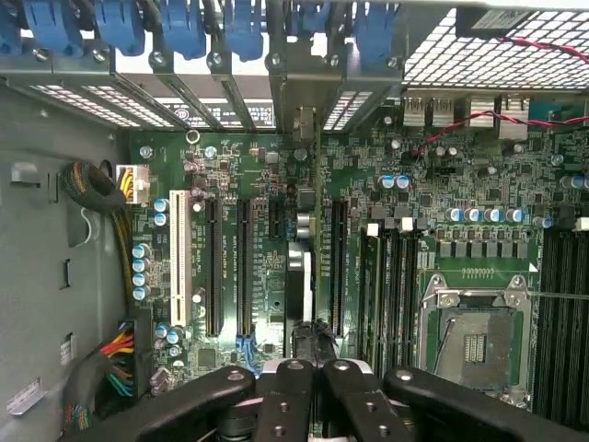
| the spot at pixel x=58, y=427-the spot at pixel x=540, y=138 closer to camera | The spot at pixel x=58, y=427. |
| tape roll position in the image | Not in this picture. |
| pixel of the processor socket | x=474, y=336 |
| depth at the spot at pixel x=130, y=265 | 23.5 centimeters. |
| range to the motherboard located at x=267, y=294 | 24.0 centimeters. |
